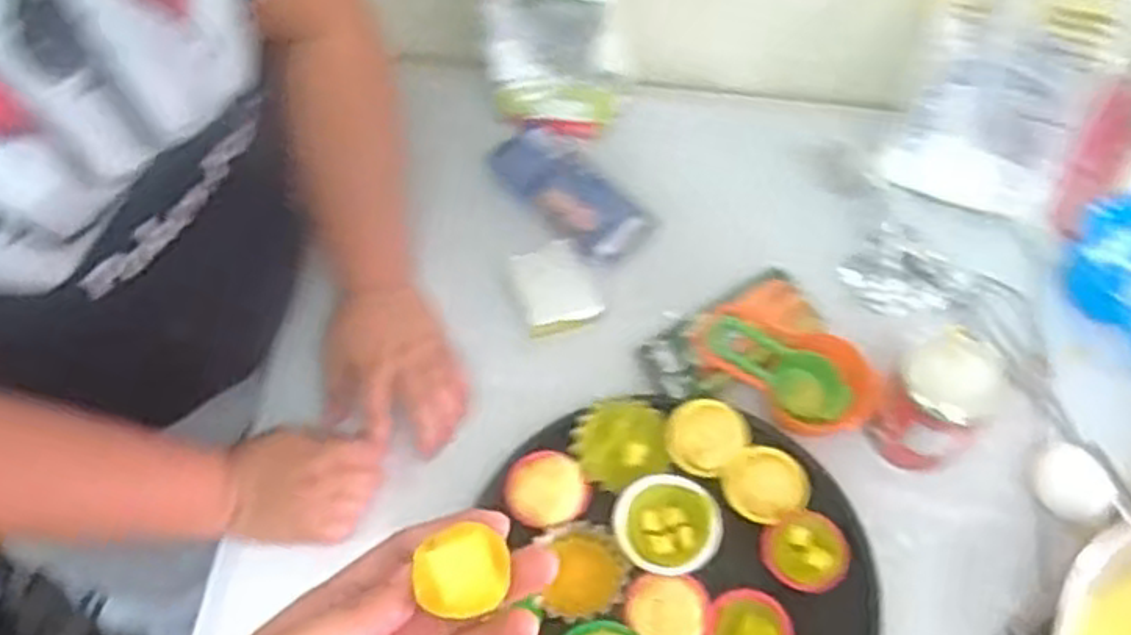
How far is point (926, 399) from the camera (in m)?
0.68
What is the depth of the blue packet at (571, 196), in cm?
81.3
